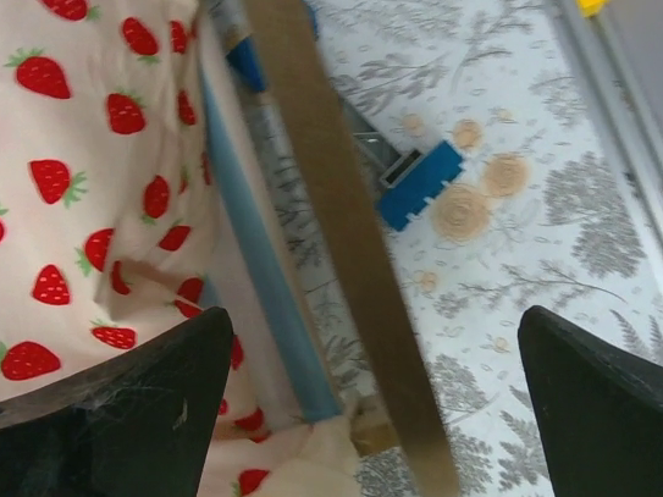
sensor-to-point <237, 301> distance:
10.2 inches.
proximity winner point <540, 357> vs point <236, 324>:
Point <540, 357>.
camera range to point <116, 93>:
8.1 inches.
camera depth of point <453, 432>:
13.8 inches.
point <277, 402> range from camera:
10.0 inches.
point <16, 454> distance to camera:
2.6 inches.
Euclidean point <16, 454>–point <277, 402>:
7.7 inches.
